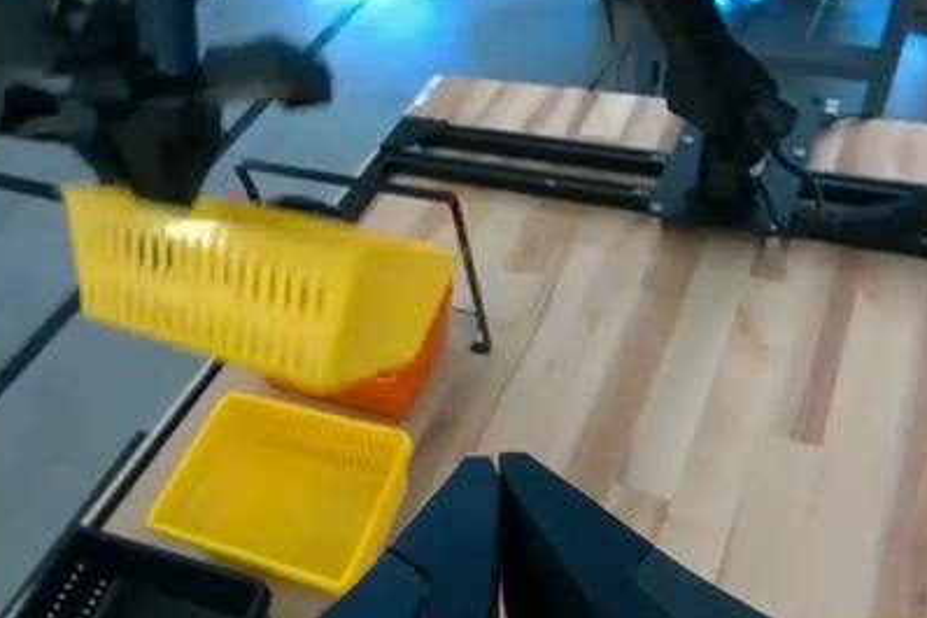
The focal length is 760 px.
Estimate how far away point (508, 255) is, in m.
0.751
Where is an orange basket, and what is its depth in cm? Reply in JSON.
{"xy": [385, 395], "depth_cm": 58.3}
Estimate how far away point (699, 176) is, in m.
0.712
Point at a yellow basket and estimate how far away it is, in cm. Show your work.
Position in the image: (282, 493)
Endpoints: (188, 454), (392, 519)
Apparent span = √((392 - 188)² + (519 - 454)²) = 214 px
Physical span ≈ 15.7 cm
Depth = focal length · physical span / apparent span = 760 · 15.7 / 214 = 55.8 cm
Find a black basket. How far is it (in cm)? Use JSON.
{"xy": [117, 586], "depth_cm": 53.9}
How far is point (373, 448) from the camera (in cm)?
54.9
